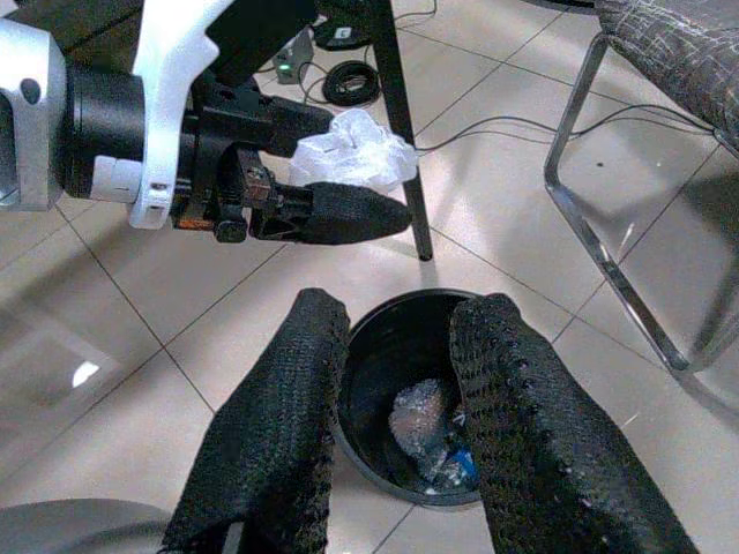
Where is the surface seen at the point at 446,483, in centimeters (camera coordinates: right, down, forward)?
(10.5, 28.9, 64.3)

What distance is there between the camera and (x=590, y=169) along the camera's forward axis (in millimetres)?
942

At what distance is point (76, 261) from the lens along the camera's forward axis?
107.5cm

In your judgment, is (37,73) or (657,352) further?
(657,352)

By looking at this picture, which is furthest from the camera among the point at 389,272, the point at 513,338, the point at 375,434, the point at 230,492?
the point at 389,272

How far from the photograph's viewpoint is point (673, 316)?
750 millimetres

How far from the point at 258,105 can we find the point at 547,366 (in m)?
0.146

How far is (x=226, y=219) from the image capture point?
0.177 metres

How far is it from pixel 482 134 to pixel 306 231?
3.117 feet

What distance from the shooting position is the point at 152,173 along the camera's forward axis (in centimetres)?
15.5

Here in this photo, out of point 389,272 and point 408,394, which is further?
point 389,272

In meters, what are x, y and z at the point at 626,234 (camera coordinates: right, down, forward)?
(0.468, -0.071, 0.850)

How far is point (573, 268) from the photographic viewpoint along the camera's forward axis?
831mm

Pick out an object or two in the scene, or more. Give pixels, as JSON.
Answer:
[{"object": "blue scrap", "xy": [464, 462]}]

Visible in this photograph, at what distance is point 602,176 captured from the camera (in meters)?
0.929

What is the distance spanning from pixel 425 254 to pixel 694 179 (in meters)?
0.534

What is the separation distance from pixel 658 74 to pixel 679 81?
0.034m

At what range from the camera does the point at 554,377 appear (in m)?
0.068
